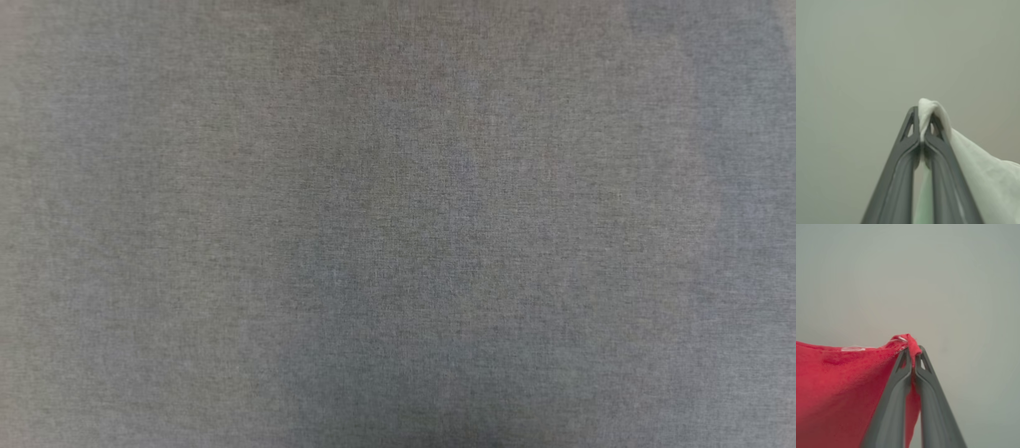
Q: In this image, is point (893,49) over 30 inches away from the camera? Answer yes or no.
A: no
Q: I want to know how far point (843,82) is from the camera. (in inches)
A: 15.2
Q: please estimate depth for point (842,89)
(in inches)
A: 15.2
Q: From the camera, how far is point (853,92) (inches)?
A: 15.1
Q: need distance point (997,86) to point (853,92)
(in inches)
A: 11.7
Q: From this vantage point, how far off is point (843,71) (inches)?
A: 15.2
